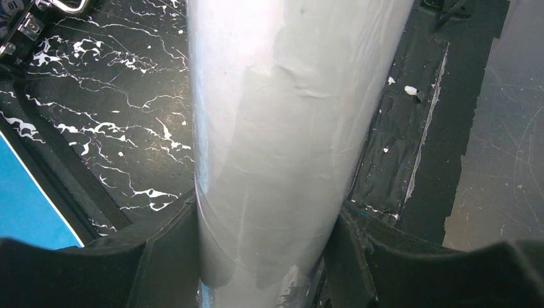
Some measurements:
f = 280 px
Is there more horizontal room between the small white scrap at 410,90 and the right edge of the photo than between it and the left edge?
No
For a person standing opposite the camera and facing it, which side of the tube at 291,57 is the small white scrap at 410,90 on from their point of view, right or left?
Left
